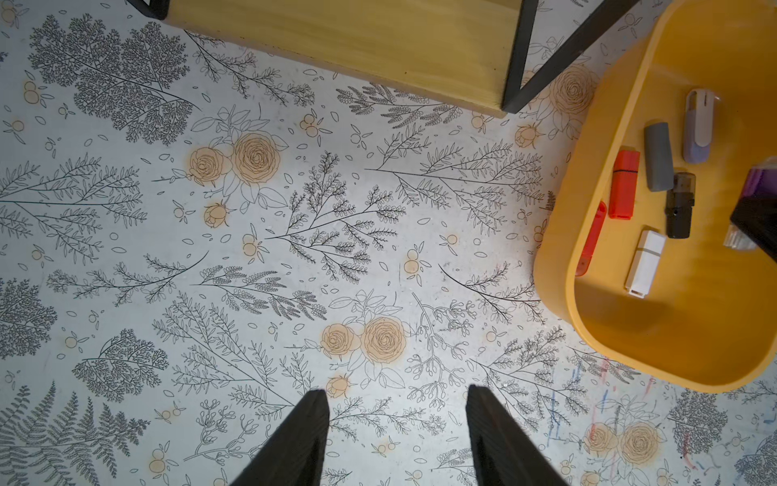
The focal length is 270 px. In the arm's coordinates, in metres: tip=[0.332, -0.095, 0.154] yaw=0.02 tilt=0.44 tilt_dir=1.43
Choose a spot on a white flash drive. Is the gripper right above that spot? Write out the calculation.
White flash drive: pixel (651, 240)
Spot straight below the gripper: (380, 300)
Gap right in the image ≈ 0.236 m
Gap up in the image ≈ 0.048 m
Image right, in the arm's axes = (cos(yaw), sin(yaw)) = (cos(0.02), sin(0.02)) = (1.000, 0.020)
Image up, in the arm's axes = (-sin(yaw), cos(yaw)) = (-0.020, 1.000)
Move = gap right · image right + gap up · image up = 0.236 · (1.000, 0.020) + 0.048 · (-0.020, 1.000) = (0.235, 0.053) m
Target = tip + move = (0.332, -0.095) + (0.235, 0.053) = (0.567, -0.042) m
Distance to move = √(0.235² + 0.053²) = 0.241 m
Lined up (within 0.02 m)? 0.241 ≥ 0.02, so no
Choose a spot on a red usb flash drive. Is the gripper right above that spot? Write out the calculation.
Red usb flash drive: pixel (627, 163)
Spot straight below the gripper: (380, 300)
Gap right in the image ≈ 0.210 m
Gap up in the image ≈ 0.110 m
Image right, in the arm's axes = (cos(yaw), sin(yaw)) = (cos(0.02), sin(0.02)) = (1.000, 0.020)
Image up, in the arm's axes = (-sin(yaw), cos(yaw)) = (-0.020, 1.000)
Move = gap right · image right + gap up · image up = 0.210 · (1.000, 0.020) + 0.110 · (-0.020, 1.000) = (0.208, 0.114) m
Target = tip + move = (0.332, -0.095) + (0.208, 0.114) = (0.540, 0.019) m
Distance to move = √(0.208² + 0.114²) = 0.237 m
Lined up (within 0.02 m)? 0.237 ≥ 0.02, so no
